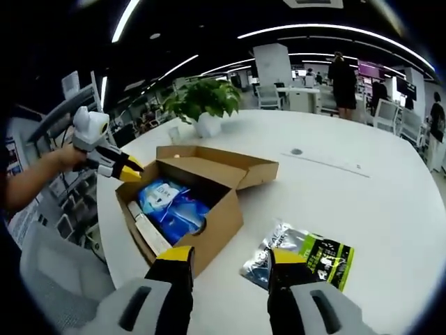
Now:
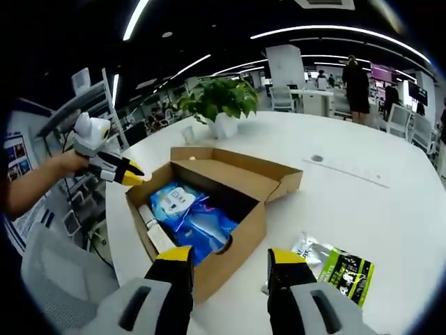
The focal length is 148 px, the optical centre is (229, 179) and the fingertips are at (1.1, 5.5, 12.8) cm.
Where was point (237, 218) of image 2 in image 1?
[212, 204]
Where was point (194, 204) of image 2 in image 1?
[177, 196]
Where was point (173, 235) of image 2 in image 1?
[159, 225]
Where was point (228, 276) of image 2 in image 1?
[209, 261]
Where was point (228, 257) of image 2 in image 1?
[206, 240]
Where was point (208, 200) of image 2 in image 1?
[189, 192]
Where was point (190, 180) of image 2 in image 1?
[174, 176]
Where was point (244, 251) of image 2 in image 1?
[222, 236]
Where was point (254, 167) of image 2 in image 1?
[233, 161]
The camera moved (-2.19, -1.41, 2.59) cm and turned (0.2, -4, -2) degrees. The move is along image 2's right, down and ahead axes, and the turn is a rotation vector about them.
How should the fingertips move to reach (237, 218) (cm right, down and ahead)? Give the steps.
In image 1: (212, 204)
Lens distortion: too large to triangulate
Depth by eye ≈ 24.1 cm
Right of the camera ≈ 1.4 cm
Down from the camera ≈ 6.5 cm
From the fingertips = (right, down, depth) - fingertips = (1.4, 6.5, 24.1) - (1.1, 5.5, 12.8) = (0.3, 1.0, 11.3) cm
Would closing now pinch that exact spot? no
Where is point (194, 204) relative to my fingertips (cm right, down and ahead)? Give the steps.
In image 1: (177, 196)
Lens distortion: small
Without the rotation = (177, 196) rotated by (-0.2, 4, 2) degrees = (188, 195)
Shift in y = 195 - 204 = -9 px, too small to triangulate
Depth by eye ≈ 27.1 cm
Right of the camera ≈ -6.7 cm
Down from the camera ≈ 4.8 cm
From the fingertips = (right, down, depth) - fingertips = (-6.7, 4.8, 27.1) - (1.1, 5.5, 12.8) = (-7.8, -0.7, 14.3) cm
Would closing now pinch that exact spot? no
